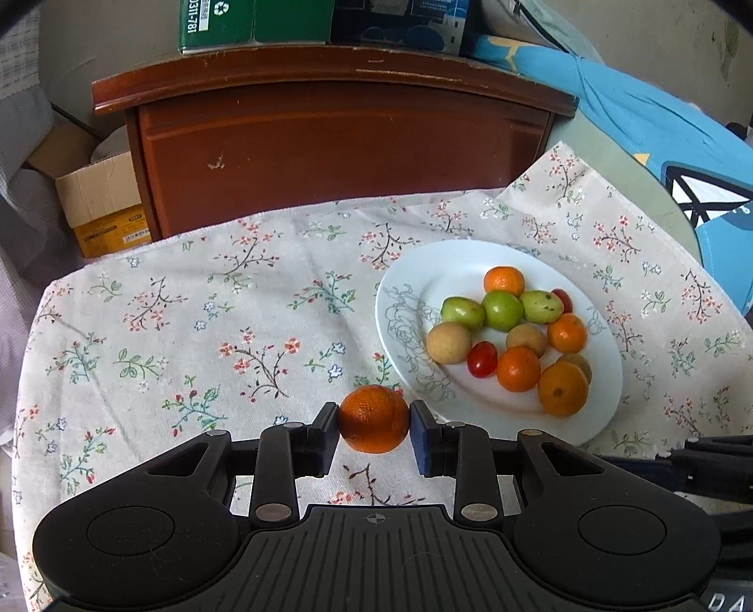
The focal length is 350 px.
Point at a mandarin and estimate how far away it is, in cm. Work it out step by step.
Pixel: (374, 419)
Edge pixels: (373, 384), (373, 454)
Span in the image = 454 - 384 = 70 px
True span ≈ 2.9 cm
Depth = focal length × true span / span in the image = 350 × 2.9 / 70 = 14.5 cm
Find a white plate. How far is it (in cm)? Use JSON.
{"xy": [424, 292], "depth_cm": 26.6}
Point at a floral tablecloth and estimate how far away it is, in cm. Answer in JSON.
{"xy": [188, 330], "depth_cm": 22.2}
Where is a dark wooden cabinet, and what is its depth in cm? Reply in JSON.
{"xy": [330, 141], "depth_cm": 27.8}
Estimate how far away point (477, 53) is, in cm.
42.3
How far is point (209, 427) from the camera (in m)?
0.180
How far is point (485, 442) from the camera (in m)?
0.091
